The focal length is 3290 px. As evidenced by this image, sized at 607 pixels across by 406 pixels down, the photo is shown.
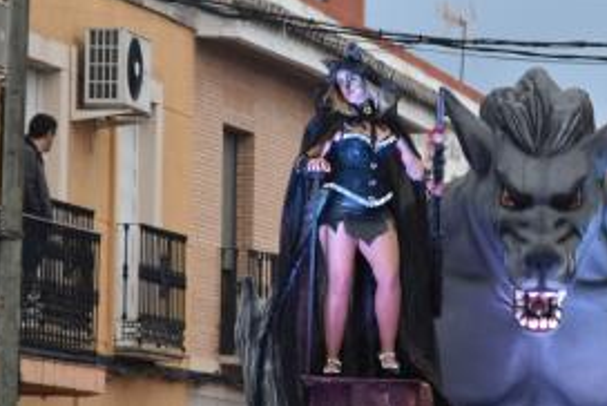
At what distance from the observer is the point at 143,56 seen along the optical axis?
31.3 m

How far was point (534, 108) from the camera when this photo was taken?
22.7 metres

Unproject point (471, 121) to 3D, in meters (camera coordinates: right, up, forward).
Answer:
(1.17, 0.56, 22.80)

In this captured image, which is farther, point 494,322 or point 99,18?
point 99,18

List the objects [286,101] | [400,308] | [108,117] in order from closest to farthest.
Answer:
[400,308] → [108,117] → [286,101]

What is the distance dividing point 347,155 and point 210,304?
16.6 meters

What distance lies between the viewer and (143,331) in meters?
31.9

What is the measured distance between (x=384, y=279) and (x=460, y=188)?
18.8ft

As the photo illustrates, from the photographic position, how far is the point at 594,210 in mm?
22655

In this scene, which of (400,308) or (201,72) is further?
(201,72)

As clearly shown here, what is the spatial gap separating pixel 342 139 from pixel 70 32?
44.8 ft

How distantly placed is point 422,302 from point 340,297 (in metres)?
0.48

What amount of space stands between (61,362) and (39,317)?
0.45m

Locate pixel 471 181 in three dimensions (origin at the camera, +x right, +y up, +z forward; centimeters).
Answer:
(118, 15, 2308)

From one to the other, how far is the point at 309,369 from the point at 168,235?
48.4 ft

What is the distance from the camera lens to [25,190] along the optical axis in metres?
27.4

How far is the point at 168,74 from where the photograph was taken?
33534 mm

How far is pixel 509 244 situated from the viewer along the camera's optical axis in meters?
22.5

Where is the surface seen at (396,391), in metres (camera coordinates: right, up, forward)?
(0.48, -0.97, 17.00)

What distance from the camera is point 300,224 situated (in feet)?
58.6

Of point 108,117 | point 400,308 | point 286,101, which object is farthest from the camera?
point 286,101

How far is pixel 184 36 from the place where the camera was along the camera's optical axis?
33.9 m

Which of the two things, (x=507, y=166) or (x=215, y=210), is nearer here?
(x=507, y=166)
